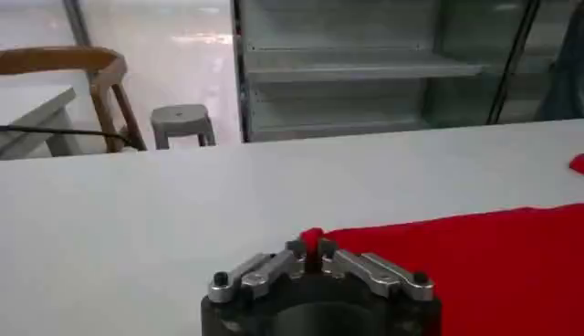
Work out how far the point at [351, 72] is from the camera's viewpoint.
42.3 inches or so.
What's the depth of the point at [58, 267] in this frame?
Approximately 8.1 inches.
Okay, how far behind the point at [503, 78] does the point at [164, 44] sit?
Roughly 14.5 inches.
please estimate depth for the point at [328, 114]
Somewhere near 59.0 inches.
Estimate depth: the point at [530, 289].
7.5 inches from the camera.
I'm checking: the point at [219, 219] further than 20 inches from the camera? Yes or no?
no
what is distance between the point at [164, 44] and the point at [503, 78]
Around 57.6 inches, point to point.
